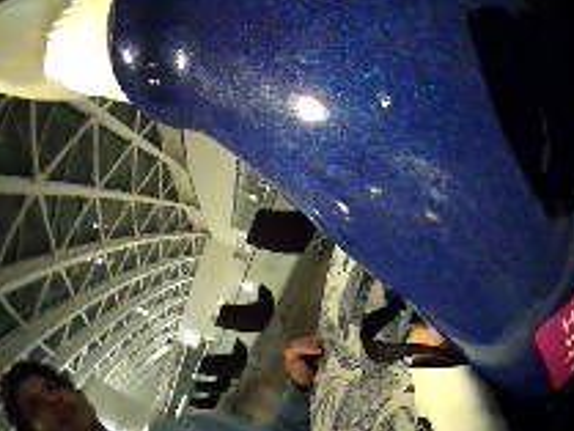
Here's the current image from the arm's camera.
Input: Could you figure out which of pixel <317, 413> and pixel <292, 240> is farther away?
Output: pixel <292, 240>
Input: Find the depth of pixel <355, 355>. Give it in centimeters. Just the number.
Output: 26.2
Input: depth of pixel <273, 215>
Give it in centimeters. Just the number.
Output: 243.5
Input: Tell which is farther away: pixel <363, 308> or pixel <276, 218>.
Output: pixel <276, 218>
